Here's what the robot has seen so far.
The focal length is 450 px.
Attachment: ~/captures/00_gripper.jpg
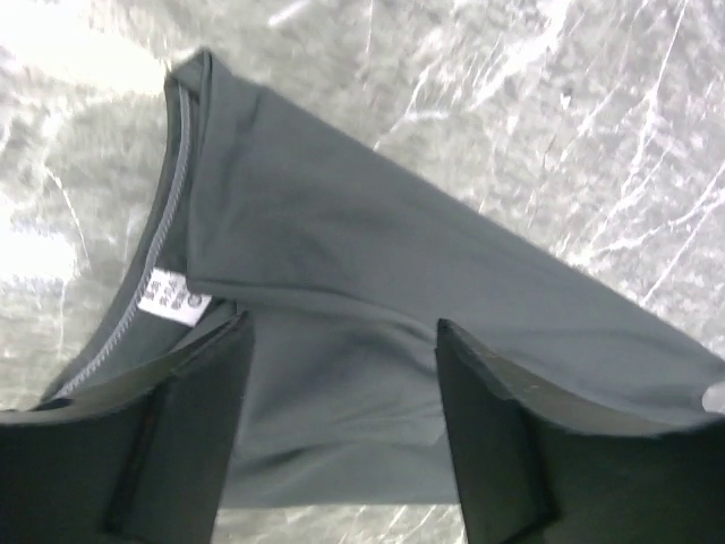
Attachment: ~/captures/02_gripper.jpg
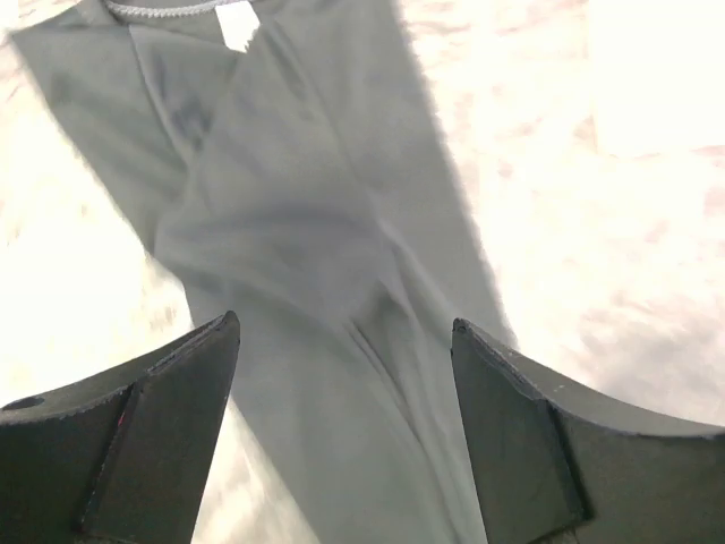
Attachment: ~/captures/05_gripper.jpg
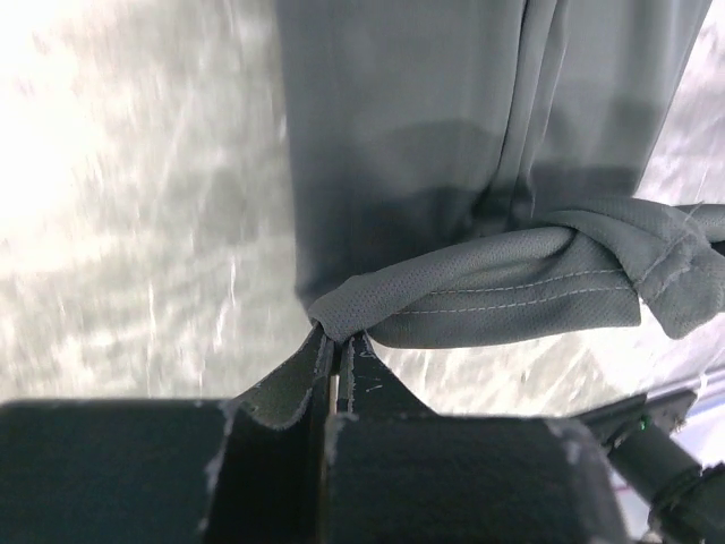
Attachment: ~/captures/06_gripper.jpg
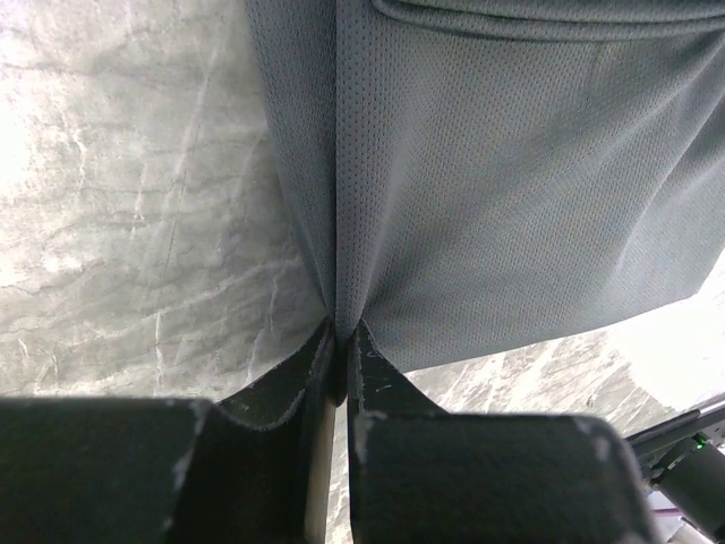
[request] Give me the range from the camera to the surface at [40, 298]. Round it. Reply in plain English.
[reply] 11 centimetres from the camera.
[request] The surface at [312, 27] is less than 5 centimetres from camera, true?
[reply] no
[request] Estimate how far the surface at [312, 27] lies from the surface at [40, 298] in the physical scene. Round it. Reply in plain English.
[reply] It's about 9 centimetres.
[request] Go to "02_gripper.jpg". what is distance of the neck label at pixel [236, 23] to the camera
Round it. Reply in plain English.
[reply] 27 centimetres from the camera.
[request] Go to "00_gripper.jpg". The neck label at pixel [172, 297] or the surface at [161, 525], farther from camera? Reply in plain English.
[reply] That's the neck label at pixel [172, 297].
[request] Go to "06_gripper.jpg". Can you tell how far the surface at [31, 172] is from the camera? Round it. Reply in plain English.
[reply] That's 9 centimetres.
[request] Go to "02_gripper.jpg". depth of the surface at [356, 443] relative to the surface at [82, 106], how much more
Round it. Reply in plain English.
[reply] Estimated 8 centimetres.
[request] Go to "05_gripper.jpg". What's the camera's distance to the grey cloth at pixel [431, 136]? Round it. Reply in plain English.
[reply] Approximately 19 centimetres.
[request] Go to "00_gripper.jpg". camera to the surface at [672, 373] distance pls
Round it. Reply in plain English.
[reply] That's 45 centimetres.
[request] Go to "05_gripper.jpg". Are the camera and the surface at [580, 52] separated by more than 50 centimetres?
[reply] no
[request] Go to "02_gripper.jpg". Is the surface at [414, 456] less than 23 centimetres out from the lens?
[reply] no
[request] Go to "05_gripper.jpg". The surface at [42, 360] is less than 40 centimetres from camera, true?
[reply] yes
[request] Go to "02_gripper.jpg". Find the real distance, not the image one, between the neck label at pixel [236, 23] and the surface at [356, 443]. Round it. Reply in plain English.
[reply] I'd say 29 centimetres.
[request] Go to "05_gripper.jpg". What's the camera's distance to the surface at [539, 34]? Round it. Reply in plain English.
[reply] Around 19 centimetres.
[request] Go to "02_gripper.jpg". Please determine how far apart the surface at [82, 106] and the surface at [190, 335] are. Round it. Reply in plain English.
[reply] About 20 centimetres apart.
